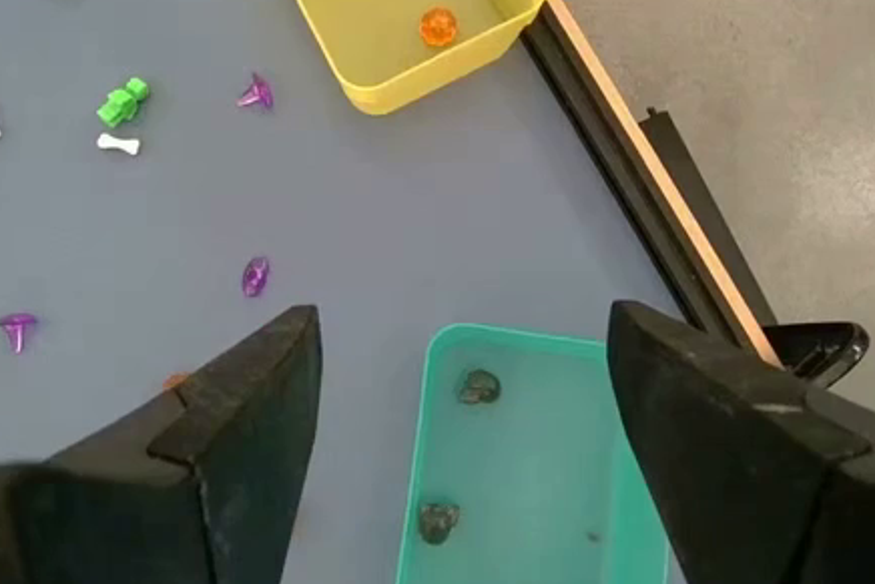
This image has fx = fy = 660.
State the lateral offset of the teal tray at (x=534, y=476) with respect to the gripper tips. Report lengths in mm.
66 millimeters right

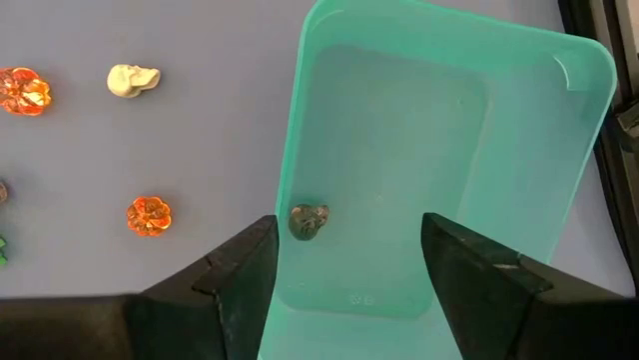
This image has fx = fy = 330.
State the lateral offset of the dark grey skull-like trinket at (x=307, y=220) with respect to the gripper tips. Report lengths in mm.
17 millimeters left

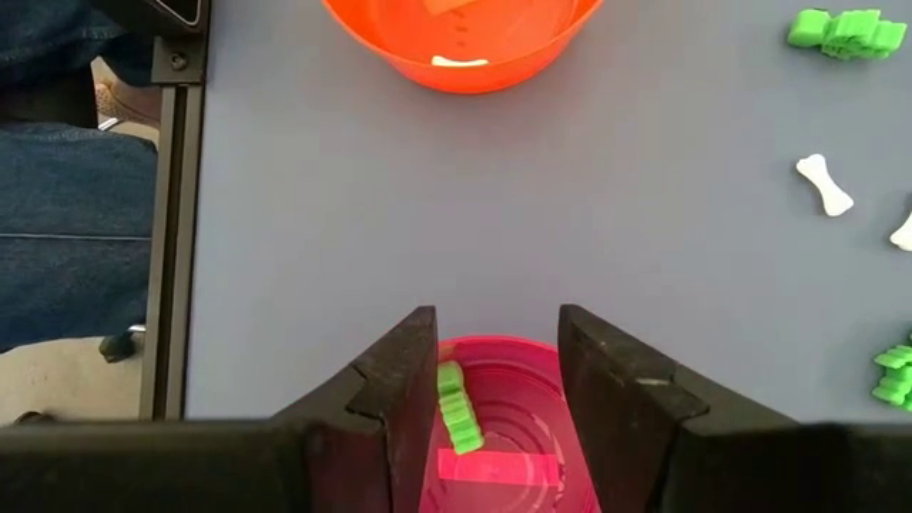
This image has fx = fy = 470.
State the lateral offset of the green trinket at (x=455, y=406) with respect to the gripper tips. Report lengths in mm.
10 millimeters left

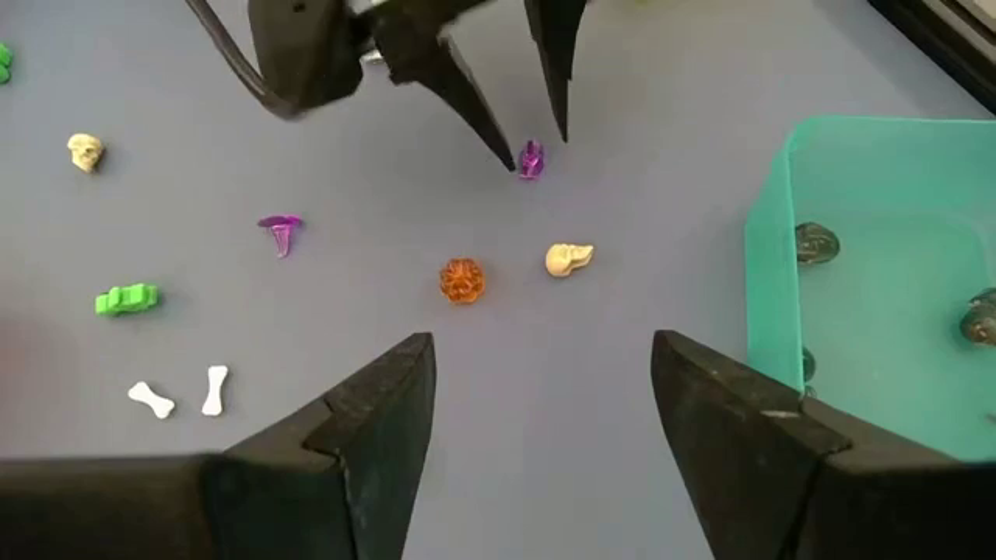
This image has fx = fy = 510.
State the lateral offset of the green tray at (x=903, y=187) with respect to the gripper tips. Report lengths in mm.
179 millimeters right

